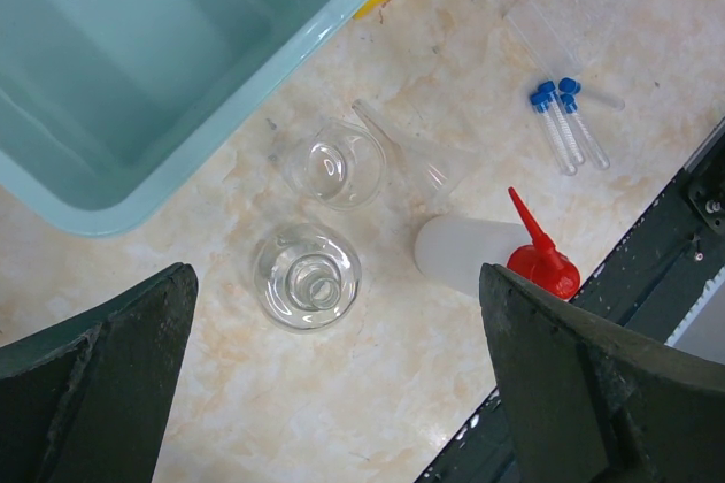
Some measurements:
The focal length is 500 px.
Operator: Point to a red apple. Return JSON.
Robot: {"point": null}
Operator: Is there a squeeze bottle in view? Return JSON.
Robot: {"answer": true}
